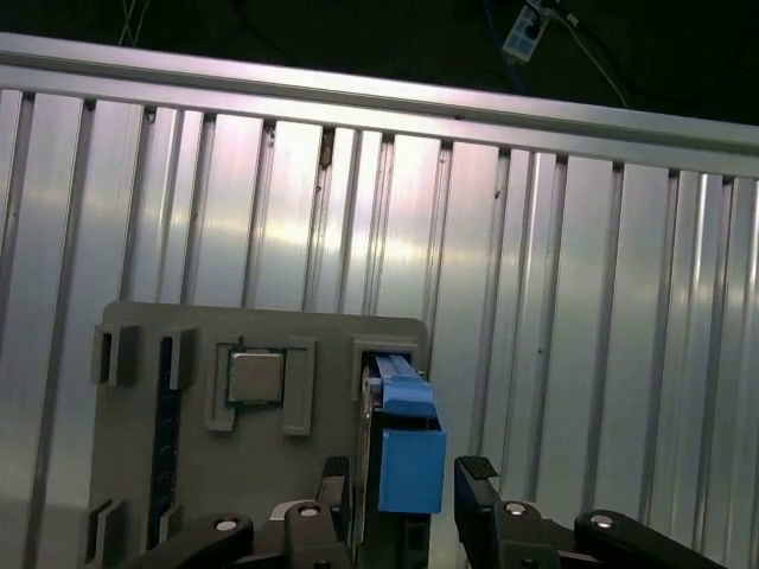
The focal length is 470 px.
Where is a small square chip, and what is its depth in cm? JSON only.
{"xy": [254, 377], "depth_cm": 29.0}
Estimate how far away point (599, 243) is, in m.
0.320
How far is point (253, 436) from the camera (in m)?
0.298
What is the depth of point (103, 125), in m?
0.309
